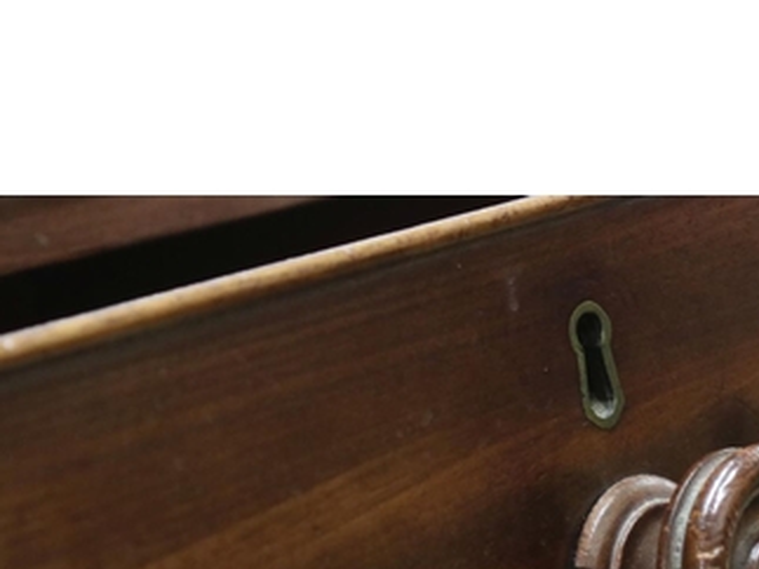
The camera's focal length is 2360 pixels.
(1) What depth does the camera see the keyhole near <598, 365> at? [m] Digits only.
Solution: 0.487
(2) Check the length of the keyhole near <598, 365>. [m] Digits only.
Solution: 0.026
